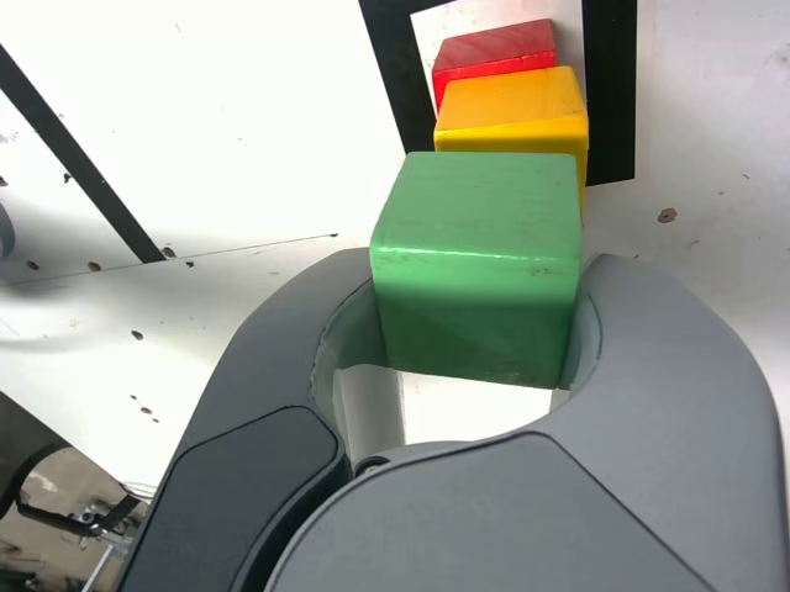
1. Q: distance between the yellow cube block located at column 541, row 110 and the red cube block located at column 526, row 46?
46 millimetres
